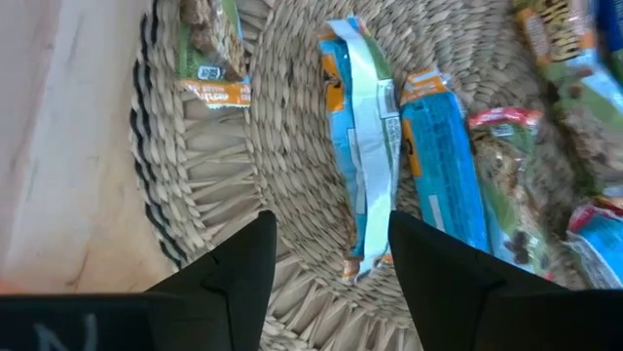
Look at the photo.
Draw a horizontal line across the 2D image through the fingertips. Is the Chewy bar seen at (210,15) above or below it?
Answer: Above.
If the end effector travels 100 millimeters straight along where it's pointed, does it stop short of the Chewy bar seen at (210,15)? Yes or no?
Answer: No.
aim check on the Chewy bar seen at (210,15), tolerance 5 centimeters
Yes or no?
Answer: No.
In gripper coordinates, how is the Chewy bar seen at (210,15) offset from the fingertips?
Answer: 56 millimeters left / 73 millimeters up / 66 millimeters forward.
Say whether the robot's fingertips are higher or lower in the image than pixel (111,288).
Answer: Higher.
